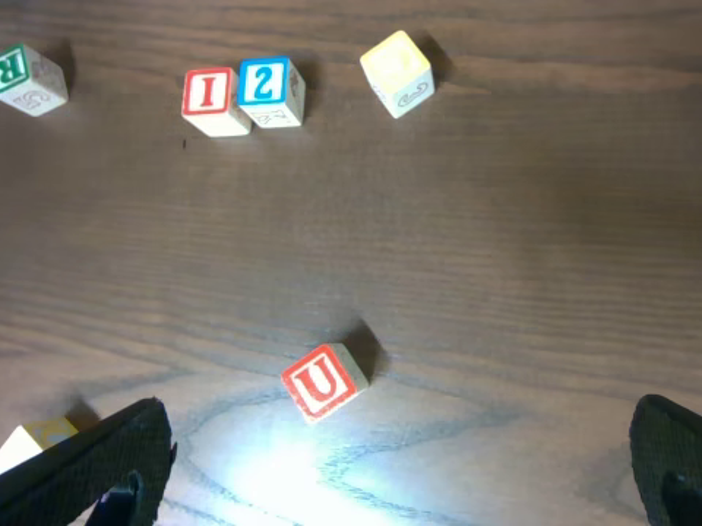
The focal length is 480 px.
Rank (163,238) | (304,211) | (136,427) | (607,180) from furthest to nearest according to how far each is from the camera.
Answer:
(163,238), (304,211), (607,180), (136,427)

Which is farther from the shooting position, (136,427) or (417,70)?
(417,70)

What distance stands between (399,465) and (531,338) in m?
0.099

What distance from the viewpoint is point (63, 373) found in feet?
1.042

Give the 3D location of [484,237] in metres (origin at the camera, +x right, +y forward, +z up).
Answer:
(0.076, 0.262, 0.014)

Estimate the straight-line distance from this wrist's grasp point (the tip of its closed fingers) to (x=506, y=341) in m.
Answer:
0.174

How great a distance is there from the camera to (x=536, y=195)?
258 mm

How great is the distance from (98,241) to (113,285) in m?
0.033

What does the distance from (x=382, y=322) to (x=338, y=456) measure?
0.078 m

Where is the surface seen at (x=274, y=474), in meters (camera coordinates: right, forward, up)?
(-0.043, 0.272, -0.119)

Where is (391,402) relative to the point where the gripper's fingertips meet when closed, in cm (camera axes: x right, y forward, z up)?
(1.4, 16.7, -4.3)

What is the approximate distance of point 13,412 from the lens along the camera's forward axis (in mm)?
322

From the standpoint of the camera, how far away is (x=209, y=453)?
28.4 cm

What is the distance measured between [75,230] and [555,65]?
0.324m

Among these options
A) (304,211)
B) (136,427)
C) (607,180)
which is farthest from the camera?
(304,211)

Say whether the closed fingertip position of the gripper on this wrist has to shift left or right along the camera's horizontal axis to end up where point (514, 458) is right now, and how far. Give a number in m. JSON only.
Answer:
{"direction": "right", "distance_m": 0.077}

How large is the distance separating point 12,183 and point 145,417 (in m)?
0.337

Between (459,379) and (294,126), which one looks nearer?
(459,379)

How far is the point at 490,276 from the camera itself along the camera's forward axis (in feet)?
0.845

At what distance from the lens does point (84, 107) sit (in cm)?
34.8

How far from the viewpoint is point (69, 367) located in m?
0.317

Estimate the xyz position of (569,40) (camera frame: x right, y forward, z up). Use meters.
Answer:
(0.129, 0.267, 0.131)

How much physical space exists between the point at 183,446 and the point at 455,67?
279 millimetres

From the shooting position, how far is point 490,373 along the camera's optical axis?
0.820ft

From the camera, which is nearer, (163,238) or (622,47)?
(622,47)

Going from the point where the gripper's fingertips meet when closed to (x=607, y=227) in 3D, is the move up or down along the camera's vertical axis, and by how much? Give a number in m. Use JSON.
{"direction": "up", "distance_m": 0.054}

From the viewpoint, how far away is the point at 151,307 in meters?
0.309
